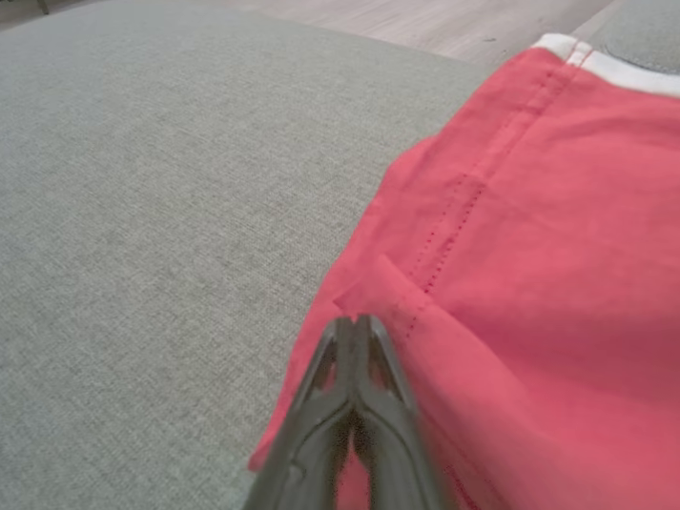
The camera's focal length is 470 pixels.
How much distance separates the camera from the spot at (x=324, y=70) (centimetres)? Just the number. 28.5
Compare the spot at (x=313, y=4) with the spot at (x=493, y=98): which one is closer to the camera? spot at (x=493, y=98)
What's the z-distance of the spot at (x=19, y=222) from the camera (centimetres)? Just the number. 19.8
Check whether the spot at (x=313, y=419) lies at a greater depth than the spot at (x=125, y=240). no
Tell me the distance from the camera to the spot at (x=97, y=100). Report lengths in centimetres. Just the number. 27.5
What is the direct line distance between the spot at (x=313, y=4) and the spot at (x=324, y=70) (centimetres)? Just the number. 142.1
